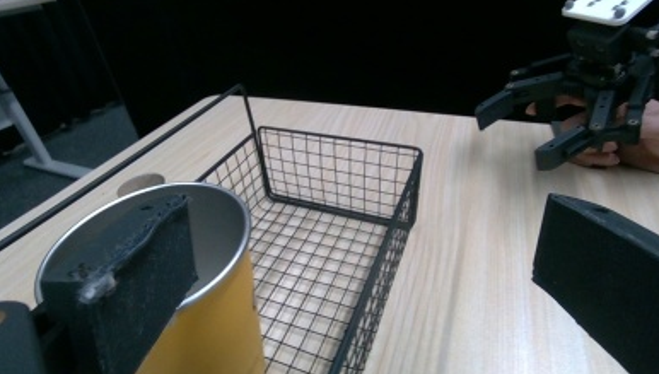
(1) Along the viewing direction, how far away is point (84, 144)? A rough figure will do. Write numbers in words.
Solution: seventy-eight inches
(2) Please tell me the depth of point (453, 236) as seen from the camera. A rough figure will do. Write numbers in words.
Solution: twelve inches
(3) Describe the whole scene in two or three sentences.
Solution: A black wire basket sits on a light wood-grain surface, with a yellow cup with a metallic rim at the left, close to the camera. Dark gripper fingers reach in from the lower left and right edges, and another black robotic gripper is visible at the upper right near a person's hand. Behind the surface, the background is mostly black.
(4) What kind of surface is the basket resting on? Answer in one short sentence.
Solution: It rests on a light wood-grain tabletop.
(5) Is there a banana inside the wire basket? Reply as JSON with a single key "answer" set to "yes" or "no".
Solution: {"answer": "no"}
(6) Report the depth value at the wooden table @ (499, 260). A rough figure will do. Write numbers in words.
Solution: eleven inches
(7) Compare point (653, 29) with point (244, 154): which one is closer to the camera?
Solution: point (653, 29)
